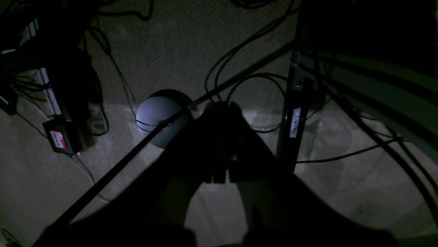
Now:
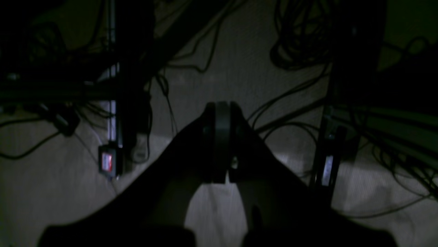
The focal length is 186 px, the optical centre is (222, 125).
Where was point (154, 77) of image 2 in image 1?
[87, 31]
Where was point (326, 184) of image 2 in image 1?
[294, 135]
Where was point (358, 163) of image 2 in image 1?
[325, 111]
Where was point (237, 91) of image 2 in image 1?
[193, 41]
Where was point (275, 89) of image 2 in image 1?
[236, 35]
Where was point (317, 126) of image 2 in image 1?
[285, 75]
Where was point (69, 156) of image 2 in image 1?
[20, 136]
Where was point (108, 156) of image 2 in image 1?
[58, 133]
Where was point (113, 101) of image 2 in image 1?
[43, 69]
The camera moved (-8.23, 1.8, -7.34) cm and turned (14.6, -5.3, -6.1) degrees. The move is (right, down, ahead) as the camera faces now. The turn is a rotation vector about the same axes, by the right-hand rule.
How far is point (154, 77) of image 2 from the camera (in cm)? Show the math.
In image 1: (87, 31)
Lens distortion: small
Corrected for the turn = (87, 31) rotated by (-14.6, 5.3, 6.1) degrees = (129, 77)
Disparity in x = 129 - 154 = -25 px
Pixels from centre = 129 - 222 = -93 px
Depth = (focal length * move right - pixels from centre * move ahead) / disparity = (186 * (-8.23) - (-93) * (-7.34)) / (-25) = (-1530.78 - 682.62) / (-25) = -2213.4 / (-25) = 88.5 cm
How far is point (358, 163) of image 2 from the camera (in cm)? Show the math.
In image 1: (325, 111)
Lens distortion: small
Corrected for the turn = (325, 111) rotated by (-14.6, 5.3, 6.1) degrees = (350, 172)
Disparity in y = 172 - 163 = 9 px, too small to triangulate
Estimated depth: about 74.8 cm
